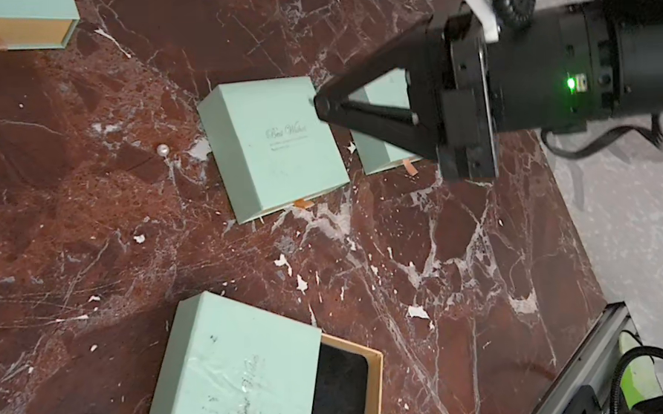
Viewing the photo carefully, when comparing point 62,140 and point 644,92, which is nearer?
point 644,92

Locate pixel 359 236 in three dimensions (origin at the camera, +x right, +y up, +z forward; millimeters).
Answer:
(26, -23, 454)

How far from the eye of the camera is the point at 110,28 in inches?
13.90

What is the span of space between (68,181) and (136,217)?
44mm

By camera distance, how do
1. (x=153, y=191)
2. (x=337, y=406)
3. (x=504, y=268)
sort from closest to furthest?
1. (x=153, y=191)
2. (x=337, y=406)
3. (x=504, y=268)

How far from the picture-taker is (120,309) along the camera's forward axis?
31.2 cm

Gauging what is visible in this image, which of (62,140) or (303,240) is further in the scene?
(303,240)

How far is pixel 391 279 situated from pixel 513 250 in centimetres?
22.6

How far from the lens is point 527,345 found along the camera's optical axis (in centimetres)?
57.4

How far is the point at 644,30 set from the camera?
0.206 m

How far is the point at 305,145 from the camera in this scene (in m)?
0.391

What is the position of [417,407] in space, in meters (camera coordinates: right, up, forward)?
(0.075, -0.159, 0.442)

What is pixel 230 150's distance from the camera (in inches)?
14.28

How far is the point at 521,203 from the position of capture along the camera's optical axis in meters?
0.661

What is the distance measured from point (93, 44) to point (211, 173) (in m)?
0.114

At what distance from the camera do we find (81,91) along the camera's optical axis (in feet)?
1.079

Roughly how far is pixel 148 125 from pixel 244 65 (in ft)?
0.347

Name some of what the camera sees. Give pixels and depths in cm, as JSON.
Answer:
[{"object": "drawer-style jewelry box", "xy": [229, 394], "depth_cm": 30.3}]
